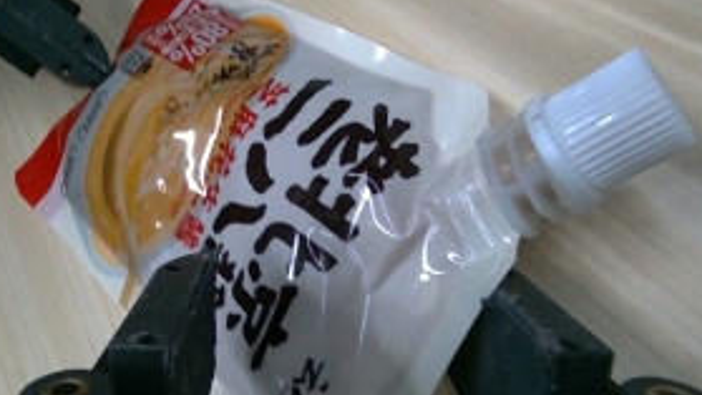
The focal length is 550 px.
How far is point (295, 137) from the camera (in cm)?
12.1
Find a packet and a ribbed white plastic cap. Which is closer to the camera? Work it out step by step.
Packet: pixel (265, 144), depth ≈ 12.3 cm
Ribbed white plastic cap: pixel (610, 127), depth ≈ 8.5 cm
Depths: 8.5 < 12.3
Closer to the camera: ribbed white plastic cap
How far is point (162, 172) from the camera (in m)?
0.14
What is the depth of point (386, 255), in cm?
10.6
